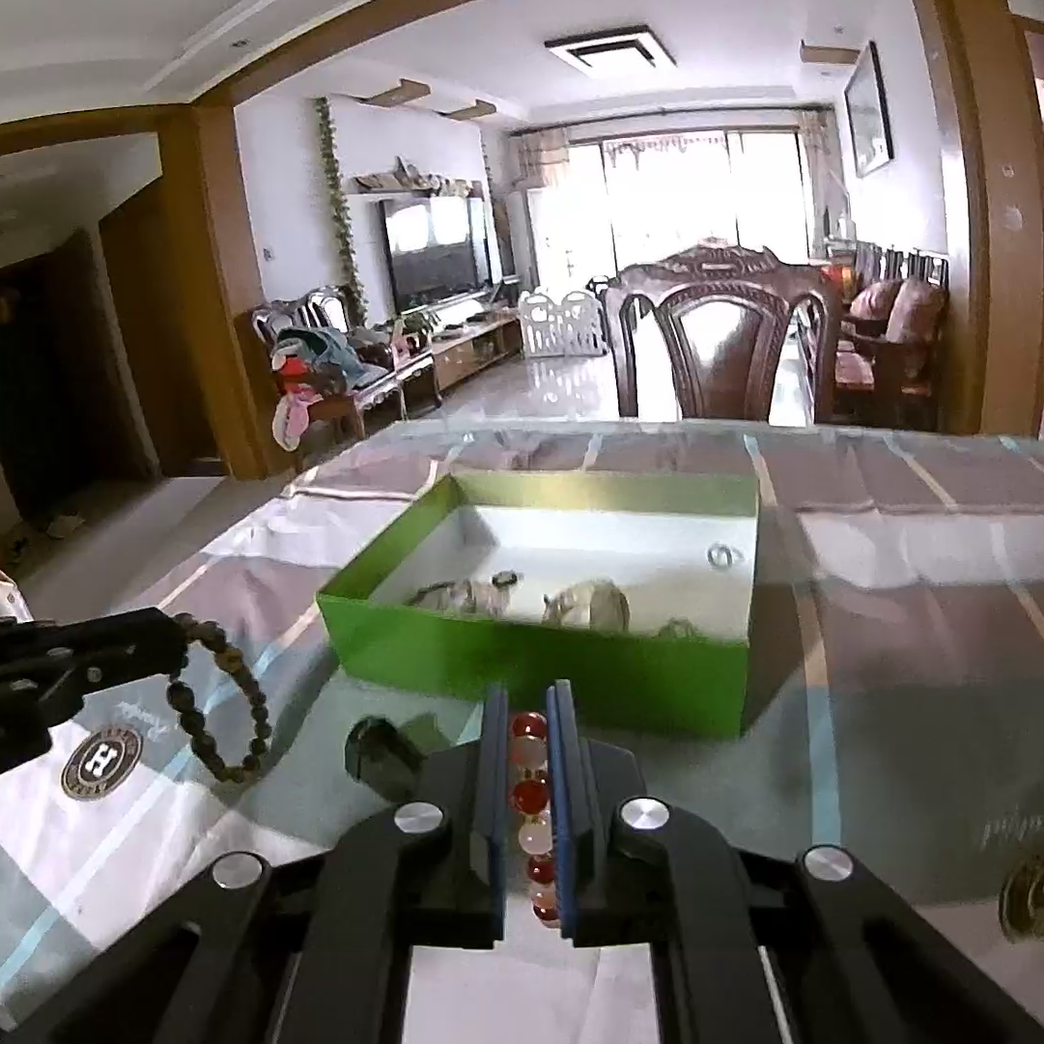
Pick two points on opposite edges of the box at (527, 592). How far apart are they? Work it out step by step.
True size ≈ 30.1 cm
Endpoints: (332, 579), (750, 608)
Size in the image = √((750 − 332)² + (608 − 579)²) = 419 px
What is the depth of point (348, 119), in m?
3.272
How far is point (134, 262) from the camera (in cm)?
294.6
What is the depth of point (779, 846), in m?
0.248
